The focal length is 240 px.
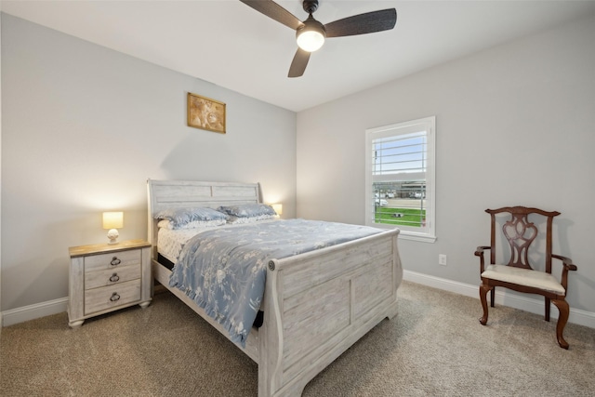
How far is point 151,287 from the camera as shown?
8.70 ft

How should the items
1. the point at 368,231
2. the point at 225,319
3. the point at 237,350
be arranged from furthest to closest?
1. the point at 368,231
2. the point at 237,350
3. the point at 225,319

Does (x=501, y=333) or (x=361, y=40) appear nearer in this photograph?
(x=501, y=333)

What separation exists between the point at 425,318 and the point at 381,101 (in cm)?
283

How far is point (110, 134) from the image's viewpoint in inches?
107

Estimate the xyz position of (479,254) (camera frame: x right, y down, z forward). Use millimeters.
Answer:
(1775, 545, 2352)

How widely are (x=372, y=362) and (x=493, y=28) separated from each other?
319 centimetres

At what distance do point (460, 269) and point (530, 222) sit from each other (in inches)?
33.5

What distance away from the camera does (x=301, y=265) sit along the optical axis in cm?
142

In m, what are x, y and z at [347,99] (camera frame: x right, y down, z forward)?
(0.81, -1.61, 3.94)

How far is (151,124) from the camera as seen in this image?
3.01 metres

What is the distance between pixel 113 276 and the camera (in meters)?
2.33

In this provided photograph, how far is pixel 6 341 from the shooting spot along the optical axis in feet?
6.32

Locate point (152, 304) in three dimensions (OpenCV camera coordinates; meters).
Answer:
(-1.58, 1.15, 2.62)

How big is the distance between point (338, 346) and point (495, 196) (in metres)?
2.36

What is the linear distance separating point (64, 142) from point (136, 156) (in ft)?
2.05

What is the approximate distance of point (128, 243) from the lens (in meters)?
2.59

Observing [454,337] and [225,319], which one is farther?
[454,337]

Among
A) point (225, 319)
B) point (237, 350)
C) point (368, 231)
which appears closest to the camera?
point (225, 319)

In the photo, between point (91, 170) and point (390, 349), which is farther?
point (91, 170)

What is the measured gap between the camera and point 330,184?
4.21 metres

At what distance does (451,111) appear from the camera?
2.91 meters

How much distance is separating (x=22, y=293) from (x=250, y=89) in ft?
11.5
